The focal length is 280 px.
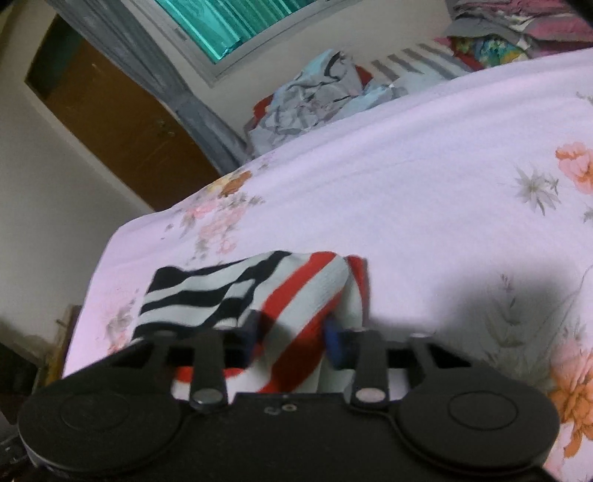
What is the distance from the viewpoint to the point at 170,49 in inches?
48.62

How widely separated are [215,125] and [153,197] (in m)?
0.94

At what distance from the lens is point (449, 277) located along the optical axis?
0.508ft

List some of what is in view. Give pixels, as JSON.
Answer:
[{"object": "garment", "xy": [222, 293]}]

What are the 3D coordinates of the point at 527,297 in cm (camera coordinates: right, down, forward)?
(13.6, 2.6, 11.5)

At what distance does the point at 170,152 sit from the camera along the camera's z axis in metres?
1.76

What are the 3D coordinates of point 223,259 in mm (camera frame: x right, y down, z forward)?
(-79, 7, 311)

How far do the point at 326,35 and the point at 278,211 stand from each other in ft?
4.84

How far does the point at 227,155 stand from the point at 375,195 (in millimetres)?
1601

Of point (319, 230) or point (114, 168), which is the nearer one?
point (319, 230)

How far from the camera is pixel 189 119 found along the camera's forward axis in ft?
4.87

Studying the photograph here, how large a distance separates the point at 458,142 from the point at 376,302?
0.17 meters

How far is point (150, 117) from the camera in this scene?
5.030ft

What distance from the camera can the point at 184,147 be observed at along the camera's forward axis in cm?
171.3

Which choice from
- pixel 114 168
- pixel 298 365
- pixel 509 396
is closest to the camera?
pixel 509 396

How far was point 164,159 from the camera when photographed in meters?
1.80

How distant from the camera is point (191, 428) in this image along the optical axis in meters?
0.05

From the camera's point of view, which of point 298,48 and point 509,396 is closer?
point 509,396
